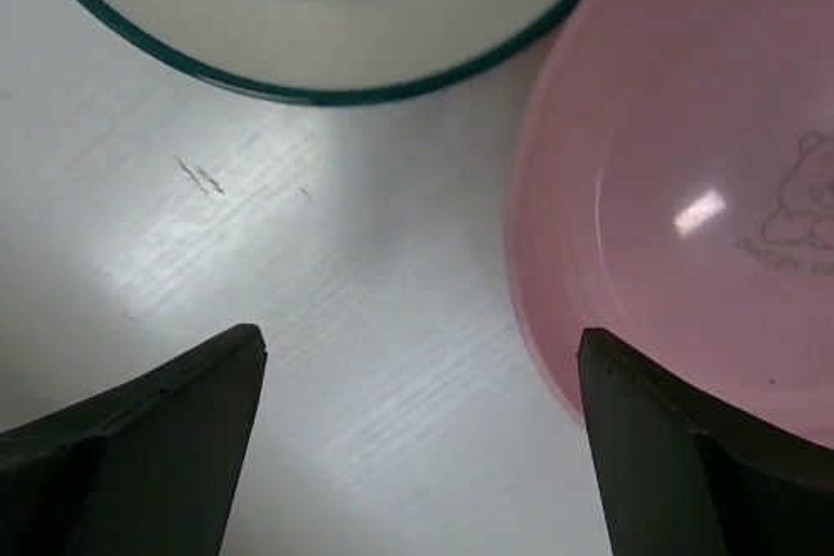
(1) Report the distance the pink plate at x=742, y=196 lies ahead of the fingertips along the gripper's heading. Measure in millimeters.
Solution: The forward offset of the pink plate at x=742, y=196 from the gripper's fingertips along the gripper's axis is 64 millimeters.
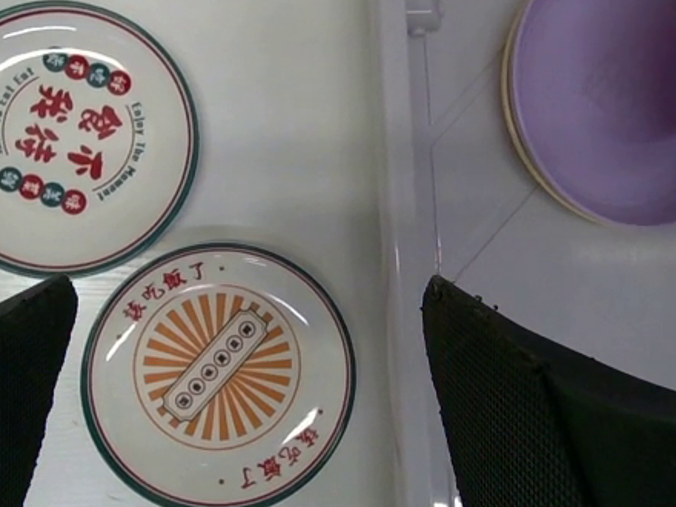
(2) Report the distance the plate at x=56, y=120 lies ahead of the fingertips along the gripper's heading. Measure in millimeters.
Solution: The forward offset of the plate at x=56, y=120 from the gripper's fingertips along the gripper's axis is 221 millimeters.
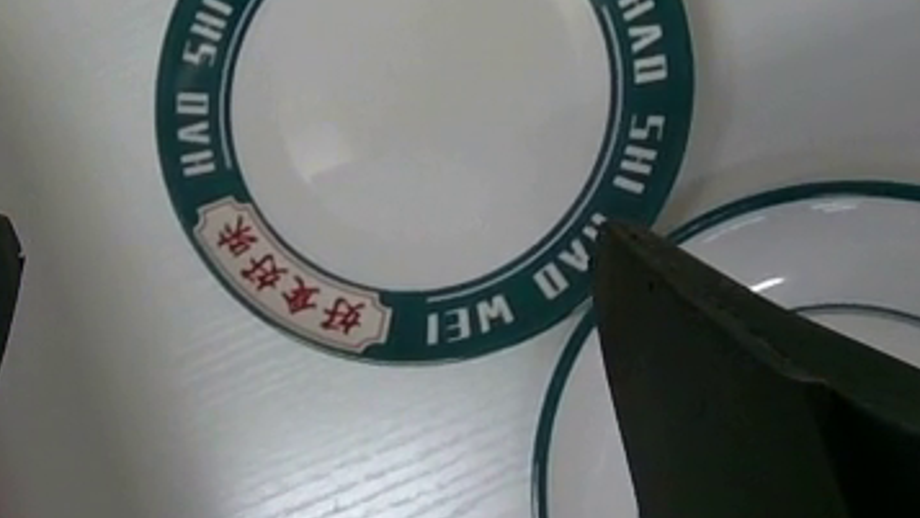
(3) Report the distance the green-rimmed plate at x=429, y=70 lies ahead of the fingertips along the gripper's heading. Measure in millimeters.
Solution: The forward offset of the green-rimmed plate at x=429, y=70 from the gripper's fingertips along the gripper's axis is 149 millimeters.
